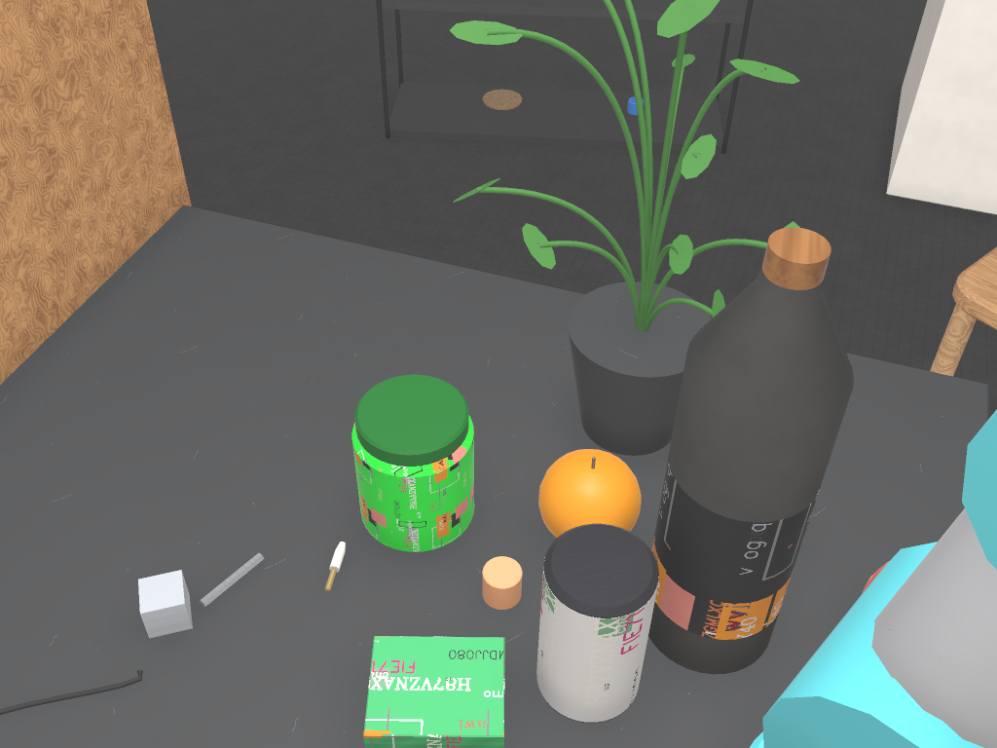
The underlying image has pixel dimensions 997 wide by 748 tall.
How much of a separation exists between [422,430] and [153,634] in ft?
0.737

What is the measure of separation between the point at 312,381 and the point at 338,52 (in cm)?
199.3

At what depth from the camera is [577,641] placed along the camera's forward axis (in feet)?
1.982

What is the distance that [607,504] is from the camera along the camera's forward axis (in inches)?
28.40

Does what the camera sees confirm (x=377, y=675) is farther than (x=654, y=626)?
No

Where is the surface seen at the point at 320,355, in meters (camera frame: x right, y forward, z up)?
(-0.153, 0.915, 0.016)

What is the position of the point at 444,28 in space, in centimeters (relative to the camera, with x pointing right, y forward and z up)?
(-14.3, 279.5, 91.0)

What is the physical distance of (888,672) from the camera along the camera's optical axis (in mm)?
462

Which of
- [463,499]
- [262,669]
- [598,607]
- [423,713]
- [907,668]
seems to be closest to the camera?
[907,668]

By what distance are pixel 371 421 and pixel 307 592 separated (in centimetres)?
13.1

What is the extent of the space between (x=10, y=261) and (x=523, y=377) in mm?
430

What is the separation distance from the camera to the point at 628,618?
58.9 centimetres

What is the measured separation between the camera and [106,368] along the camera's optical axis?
2.953ft

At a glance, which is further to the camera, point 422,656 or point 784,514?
point 422,656

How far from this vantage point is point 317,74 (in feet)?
8.529

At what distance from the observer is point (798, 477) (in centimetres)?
56.6

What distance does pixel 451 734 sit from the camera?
24.68 inches
